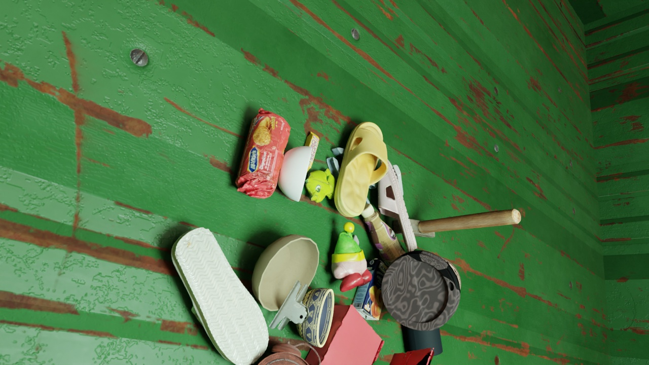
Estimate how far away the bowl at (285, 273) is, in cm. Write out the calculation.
Edges: (253, 294), (316, 243)
Actual span across the line of sight ≈ 15.2 cm
Apparent span = √((316 - 253)² + (294 - 243)²) = 81 px
Focal length ≈ 470 px
Distance from the camera = focal length × actual span / apparent span = 470 × 15.2 / 81 = 88.2 cm
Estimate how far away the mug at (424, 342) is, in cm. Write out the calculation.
Edges: (403, 340), (441, 342)
Actual span across the line of sight ≈ 9.7 cm
Apparent span = √((441 - 403)² + (342 - 340)²) = 38 px
Distance from the camera = focal length × actual span / apparent span = 470 × 9.7 / 38 = 120.0 cm
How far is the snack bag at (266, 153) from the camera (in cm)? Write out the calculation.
Edges: (274, 113), (251, 196)
Actual span across the line of sight ≈ 16.8 cm
Apparent span = √((274 - 251)² + (196 - 113)²) = 86 px
Distance from the camera = focal length × actual span / apparent span = 470 × 16.8 / 86 = 91.8 cm
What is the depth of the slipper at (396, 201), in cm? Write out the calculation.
Edges: (388, 161), (409, 251)
Actual span across the line of sight ≈ 23.0 cm
Apparent span = √((409 - 388)² + (251 - 161)²) = 92 px
Distance from the camera = focal length × actual span / apparent span = 470 × 23.0 / 92 = 117.5 cm
